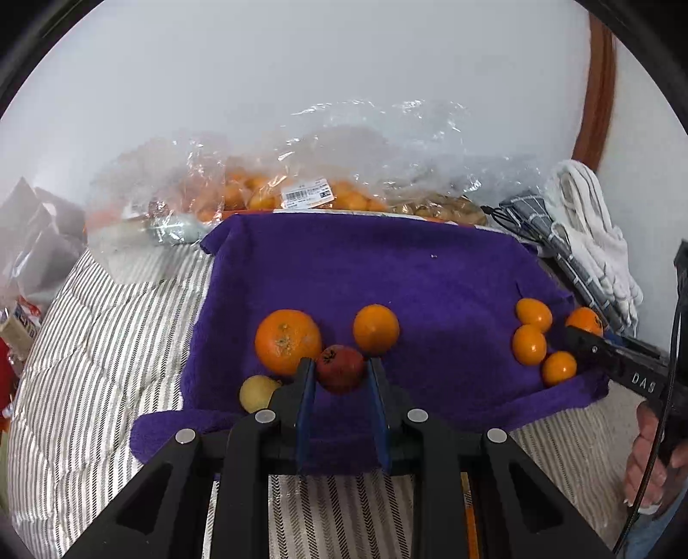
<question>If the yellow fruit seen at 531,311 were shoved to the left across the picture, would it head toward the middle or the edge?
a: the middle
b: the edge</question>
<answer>a: the middle</answer>
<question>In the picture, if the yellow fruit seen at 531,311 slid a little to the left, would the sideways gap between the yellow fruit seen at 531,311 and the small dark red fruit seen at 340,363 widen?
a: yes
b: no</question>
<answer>b: no</answer>
